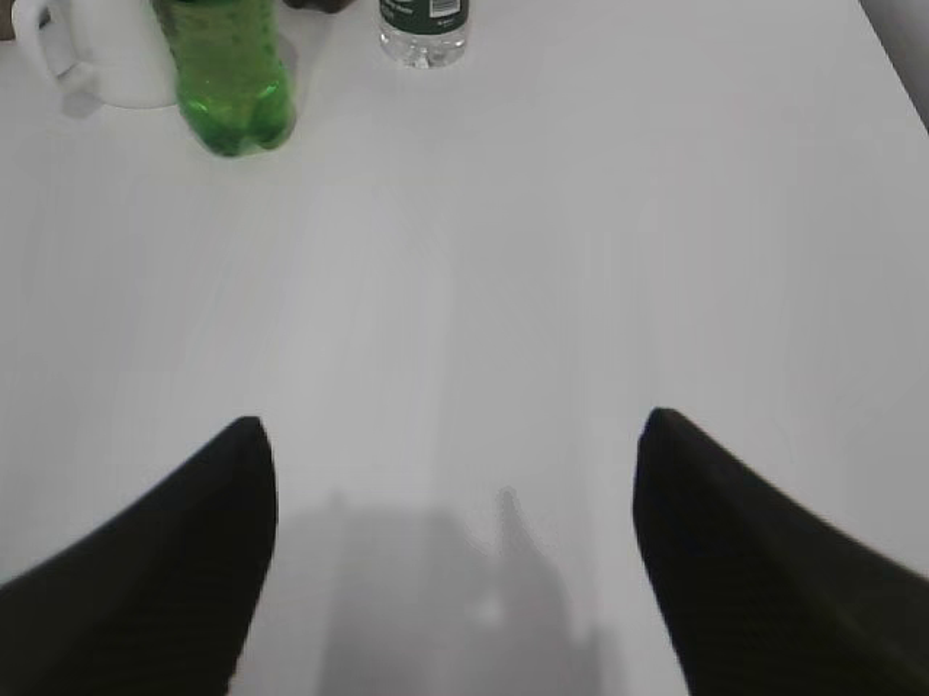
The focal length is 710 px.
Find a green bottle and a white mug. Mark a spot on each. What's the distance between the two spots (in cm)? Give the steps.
Green bottle: pixel (234, 90), depth ≈ 36.3 cm
White mug: pixel (124, 65), depth ≈ 38.8 cm
Gap across the image ≈ 7.0 cm
Depth gap = 38.8 − 36.3 = 2.5 cm
Distance = √(gap across the image² + depth gap²) = √(7.0² + 2.5²) = 7.4 cm
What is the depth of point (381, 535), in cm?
29.5
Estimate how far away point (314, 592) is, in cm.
28.2
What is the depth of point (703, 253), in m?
0.390
